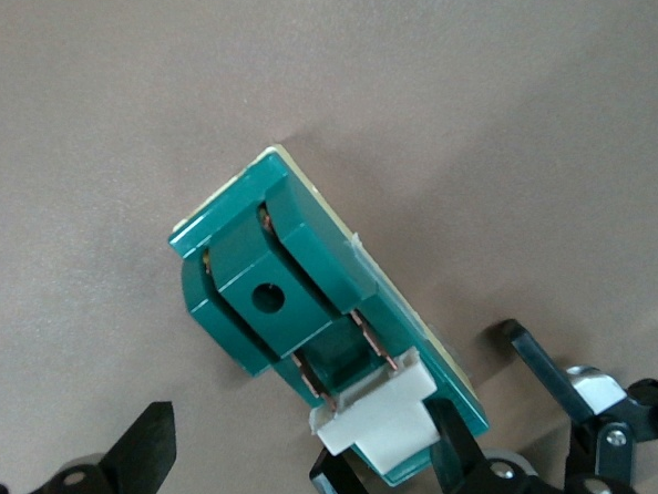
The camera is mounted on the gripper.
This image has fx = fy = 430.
1. Work out how far the spot at pixel column 266, row 353 is from the camera's viewpoint. Measure in m. Leave out the unit.
0.118
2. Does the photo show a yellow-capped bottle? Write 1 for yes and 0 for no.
0
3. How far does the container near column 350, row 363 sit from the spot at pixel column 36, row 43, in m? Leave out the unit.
Container not visible
4. Is the spot at pixel column 93, row 369 more than 0.4 metres from where the picture was taken? Write 1 for yes and 0 for no.
0
5. Find the switch and give the pixel.
column 268, row 273
